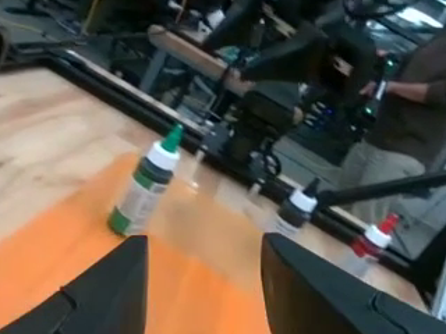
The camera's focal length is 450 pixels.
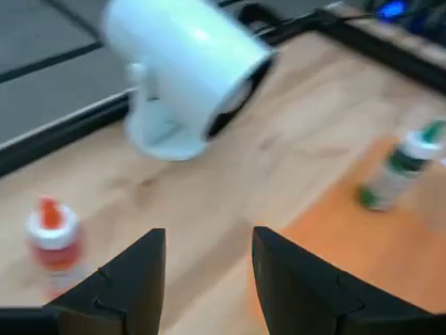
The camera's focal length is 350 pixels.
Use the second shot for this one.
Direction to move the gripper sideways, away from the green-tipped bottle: left.
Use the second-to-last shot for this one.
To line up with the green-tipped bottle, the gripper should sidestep left.
